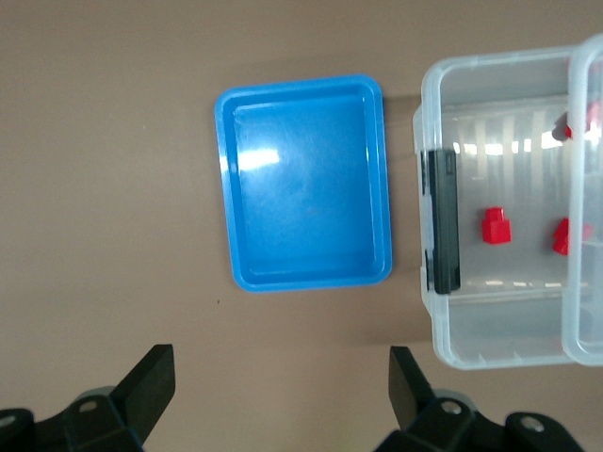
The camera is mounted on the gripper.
Prompt: What is the Euclidean distance between the red block located at (495, 226) and the blue tray located at (302, 143)?
Response: roughly 335 millimetres

Prompt: How long is the red block located at (495, 226)?
Response: roughly 60 millimetres

Prompt: I'm wondering whether the blue tray located at (302, 143) is less wide than 100 millimetres. Write 1 for yes and 0 for no.
Response: 0

